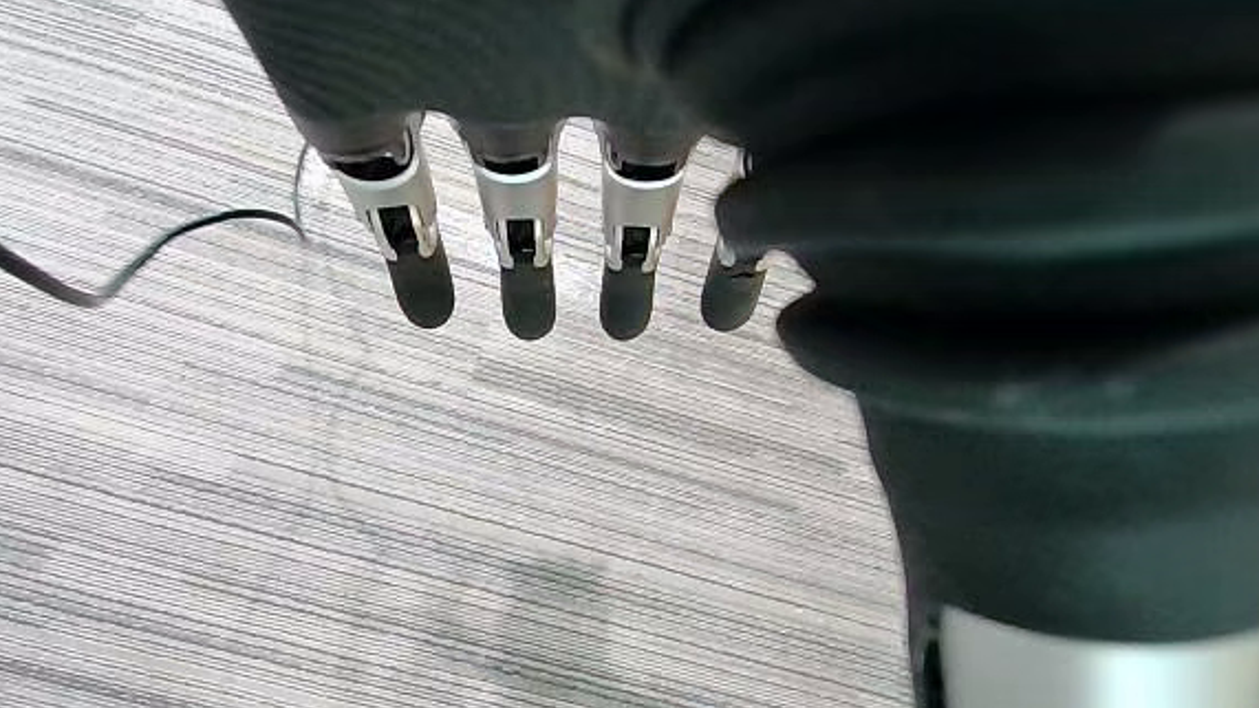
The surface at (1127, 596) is 54cm above the floor.
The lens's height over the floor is 58cm.
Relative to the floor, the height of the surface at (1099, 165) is 55cm.
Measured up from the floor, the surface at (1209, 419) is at 55cm.
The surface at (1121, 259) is 55cm above the floor.
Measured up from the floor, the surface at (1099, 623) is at 54cm.
